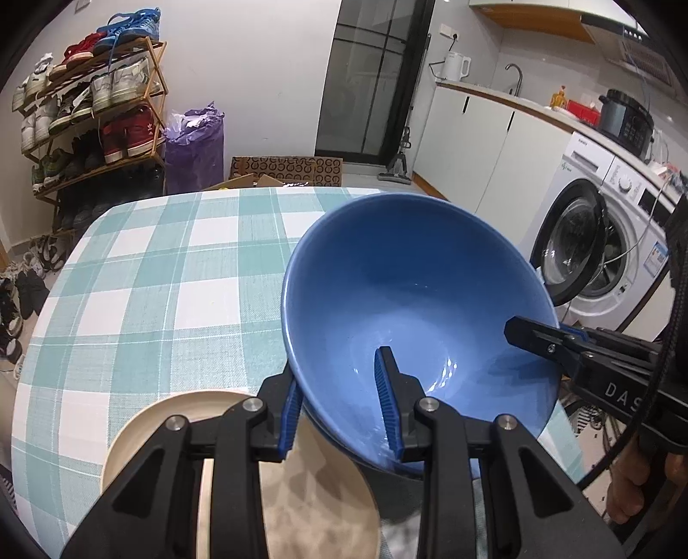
How far away does the surface at 146,217 sit from the point where this was shot, in inches? Leave out the unit.

14.4

The surface at 161,234 and the surface at 550,382: distance, in inches? Leave out the unit.

19.3

Would you say the surface at 464,244 sits under 16 inches away from the camera? Yes or no?

Yes.

Need depth of the surface at 550,382 from the camera. Measure in inches. Leave out the unit.

4.4

I want the depth gap: how far behind the surface at 403,321 is the surface at 553,213, in inches? Leave out the unit.

22.6

please estimate depth for the surface at 161,234
Measure in inches. Leave out the unit.

13.5

